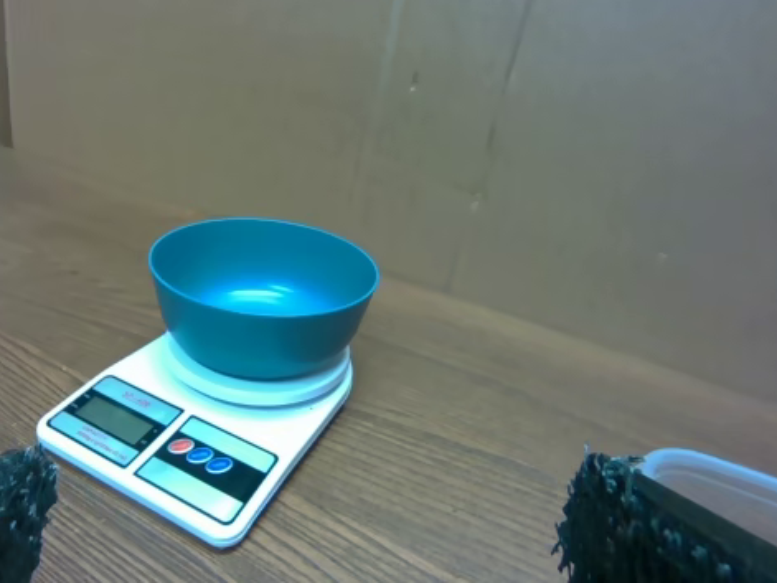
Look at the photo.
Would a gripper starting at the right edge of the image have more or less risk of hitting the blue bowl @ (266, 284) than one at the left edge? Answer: Less
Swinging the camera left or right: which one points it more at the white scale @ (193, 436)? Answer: Left
